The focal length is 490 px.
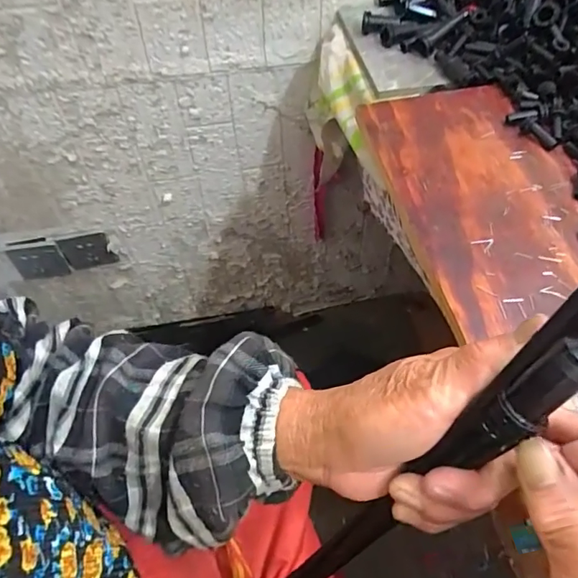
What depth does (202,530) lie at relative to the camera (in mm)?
264

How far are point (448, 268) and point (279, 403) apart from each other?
205mm

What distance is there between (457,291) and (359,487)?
190 mm

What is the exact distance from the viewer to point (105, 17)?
0.629 metres

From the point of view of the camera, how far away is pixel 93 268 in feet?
3.295

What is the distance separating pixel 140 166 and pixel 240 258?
1.020ft

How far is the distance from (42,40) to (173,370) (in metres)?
0.555

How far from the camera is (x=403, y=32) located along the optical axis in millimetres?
600

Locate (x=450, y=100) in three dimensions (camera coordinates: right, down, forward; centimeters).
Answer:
(17.4, -20.1, 51.6)

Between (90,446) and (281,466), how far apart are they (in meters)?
0.104

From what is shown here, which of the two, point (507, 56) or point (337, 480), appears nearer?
point (337, 480)

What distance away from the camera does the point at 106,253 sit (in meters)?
0.972

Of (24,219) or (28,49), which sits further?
(24,219)

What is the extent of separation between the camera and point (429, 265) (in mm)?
397

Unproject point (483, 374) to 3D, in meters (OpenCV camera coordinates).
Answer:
(0.083, 0.036, 0.203)

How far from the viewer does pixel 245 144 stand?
0.835 m

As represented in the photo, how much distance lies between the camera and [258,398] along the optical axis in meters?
0.256

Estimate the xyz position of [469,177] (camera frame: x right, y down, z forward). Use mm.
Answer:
(168, -103, 446)

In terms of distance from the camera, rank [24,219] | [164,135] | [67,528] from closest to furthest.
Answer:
[67,528], [164,135], [24,219]

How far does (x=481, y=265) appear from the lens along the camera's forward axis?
38.8 cm

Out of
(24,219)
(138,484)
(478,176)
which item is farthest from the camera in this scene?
(24,219)

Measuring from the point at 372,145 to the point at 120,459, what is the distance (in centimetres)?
37.0

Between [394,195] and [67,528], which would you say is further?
[394,195]
